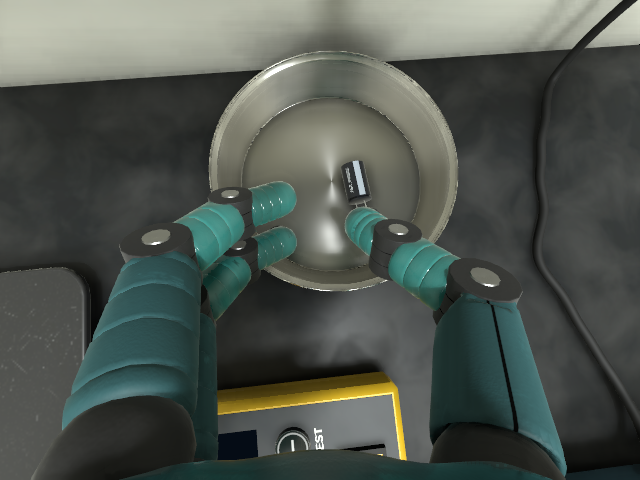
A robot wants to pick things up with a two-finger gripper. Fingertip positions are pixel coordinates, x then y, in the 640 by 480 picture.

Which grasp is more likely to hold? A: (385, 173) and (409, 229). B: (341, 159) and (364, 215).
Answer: B

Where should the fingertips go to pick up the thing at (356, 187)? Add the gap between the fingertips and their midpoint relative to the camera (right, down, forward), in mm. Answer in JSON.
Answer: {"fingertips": [[327, 192], [379, 181]], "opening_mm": 38, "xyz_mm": [23, -37, 188]}

